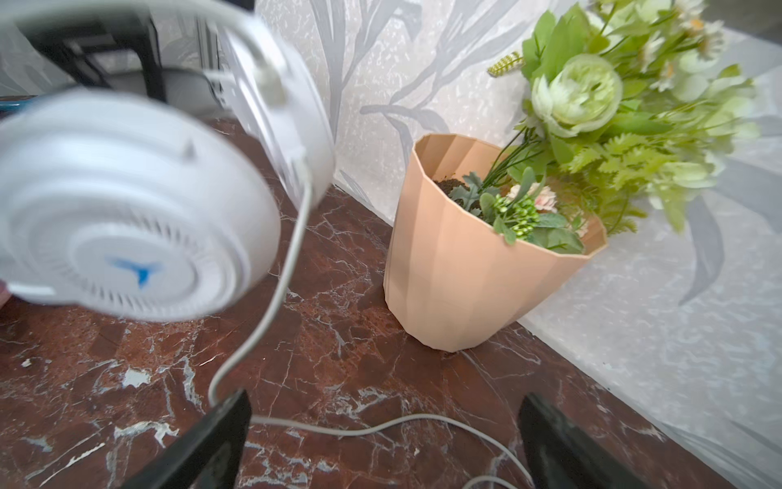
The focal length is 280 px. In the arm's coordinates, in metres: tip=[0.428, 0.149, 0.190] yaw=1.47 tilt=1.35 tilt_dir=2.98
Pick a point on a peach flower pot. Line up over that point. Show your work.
Peach flower pot: at (462, 284)
Where the gripper would land: below the image
Error right in the image ≈ 0.094 m
Error up in the image ≈ 0.126 m
Image right, in the arm's axes = (cos(yaw), sin(yaw)) = (cos(1.47), sin(1.47)) = (0.101, 0.995)
Image up, in the arm's axes = (-sin(yaw), cos(yaw)) = (-0.995, 0.101)
Move = error right · image right + error up · image up = 0.094 · (0.101, 0.995) + 0.126 · (-0.995, 0.101) = (-0.116, 0.106) m
New position = tip + move = (0.428, 0.149) + (-0.116, 0.106) = (0.312, 0.255) m
Length of the move = √((-0.116)² + 0.106²) = 0.157 m
Lined up before moving (within 0.02 m)? 0.157 ≥ 0.02, so no
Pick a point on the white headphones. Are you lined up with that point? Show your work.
White headphones: at (139, 216)
Where the gripper would land: below the image
Error right in the image ≈ -0.090 m
Error up in the image ≈ 0.039 m
Image right, in the arm's axes = (cos(yaw), sin(yaw)) = (cos(1.47), sin(1.47)) = (0.101, 0.995)
Image up, in the arm's axes = (-sin(yaw), cos(yaw)) = (-0.995, 0.101)
Move = error right · image right + error up · image up = -0.090 · (0.101, 0.995) + 0.039 · (-0.995, 0.101) = (-0.048, -0.086) m
New position = tip + move = (0.428, 0.149) + (-0.048, -0.086) = (0.380, 0.063) m
Length of the move = √((-0.048)² + (-0.086)²) = 0.098 m
Lined up (within 0.02 m)? 0.098 ≥ 0.02, so no
